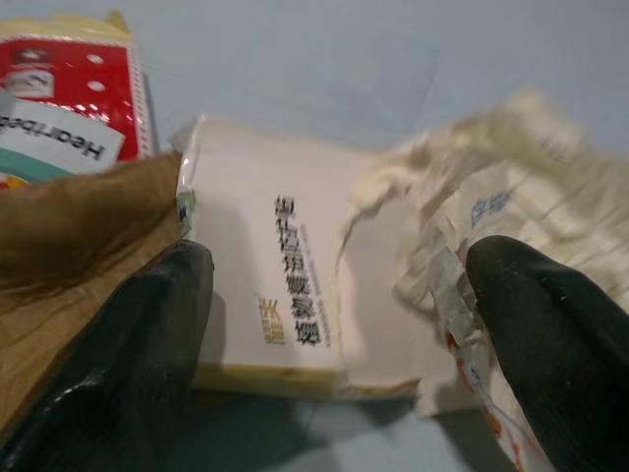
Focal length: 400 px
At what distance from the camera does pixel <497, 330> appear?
9 cm
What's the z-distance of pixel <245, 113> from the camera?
20 cm
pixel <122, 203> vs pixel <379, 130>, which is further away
pixel <379, 130>
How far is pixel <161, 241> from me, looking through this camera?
14 cm
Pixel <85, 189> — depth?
13 cm
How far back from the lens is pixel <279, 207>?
14 cm
